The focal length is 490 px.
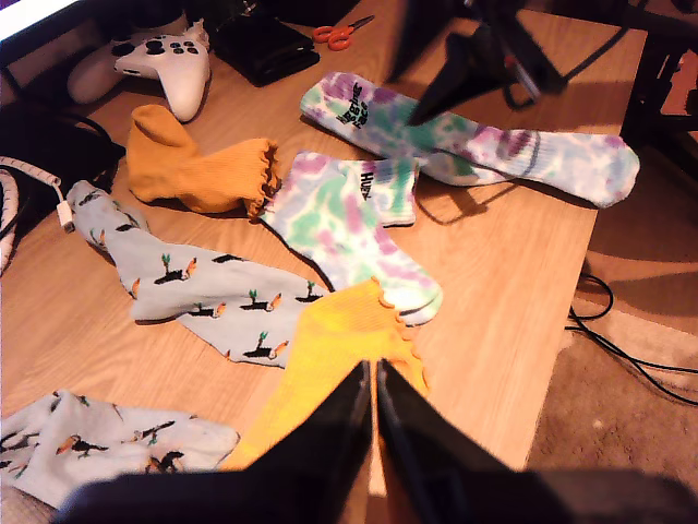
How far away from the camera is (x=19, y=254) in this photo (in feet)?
1.38

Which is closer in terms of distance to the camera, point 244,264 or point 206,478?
point 206,478

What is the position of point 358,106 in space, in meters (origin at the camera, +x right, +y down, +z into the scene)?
(0.002, -0.163, 0.498)

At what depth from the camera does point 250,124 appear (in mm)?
521

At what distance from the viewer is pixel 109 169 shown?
1.562 feet

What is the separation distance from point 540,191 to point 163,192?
33.2 centimetres

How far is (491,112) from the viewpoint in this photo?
0.52 meters

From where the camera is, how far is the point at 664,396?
1.08 meters

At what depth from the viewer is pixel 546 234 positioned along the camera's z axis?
1.353 feet

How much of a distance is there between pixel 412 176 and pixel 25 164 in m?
0.36

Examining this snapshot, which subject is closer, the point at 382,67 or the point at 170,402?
the point at 170,402

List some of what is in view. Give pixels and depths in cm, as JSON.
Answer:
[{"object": "desk", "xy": [524, 284], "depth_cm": 38.2}, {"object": "yellow sock", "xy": [326, 365], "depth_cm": 29.8}, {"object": "white game controller", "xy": [154, 61], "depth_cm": 51.5}]

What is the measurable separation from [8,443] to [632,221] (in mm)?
1522

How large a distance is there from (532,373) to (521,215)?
15.0 cm

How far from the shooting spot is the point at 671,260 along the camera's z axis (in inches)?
52.29

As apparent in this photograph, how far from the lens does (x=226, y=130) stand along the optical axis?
0.52 metres

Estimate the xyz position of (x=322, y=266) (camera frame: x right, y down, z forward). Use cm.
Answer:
(-2.6, -0.1, 37.4)

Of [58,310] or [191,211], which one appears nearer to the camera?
[58,310]
